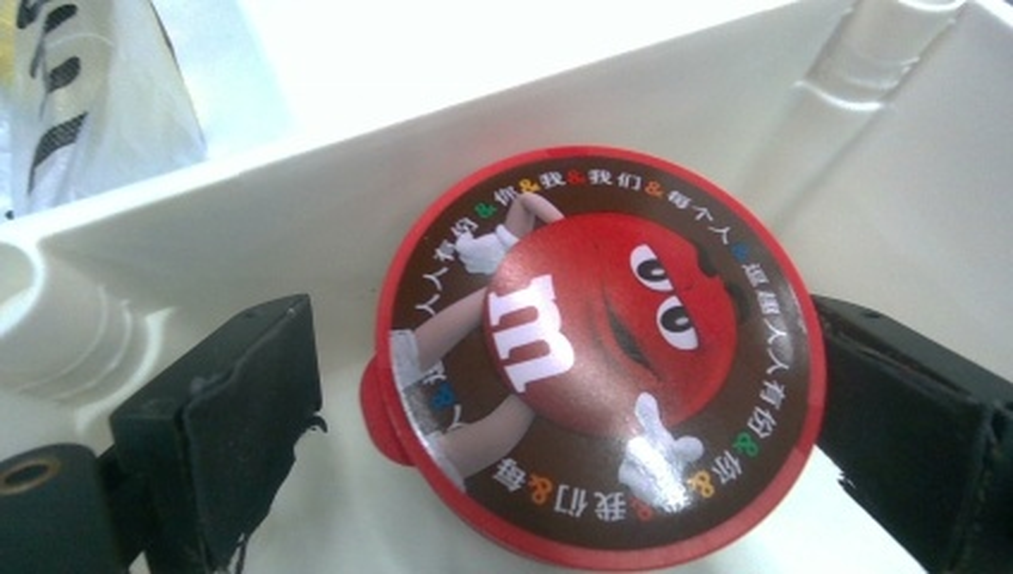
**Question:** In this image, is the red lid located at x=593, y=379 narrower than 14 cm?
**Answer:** Yes

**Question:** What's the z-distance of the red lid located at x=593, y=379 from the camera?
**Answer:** It's roughly 6.8 cm from the lens.

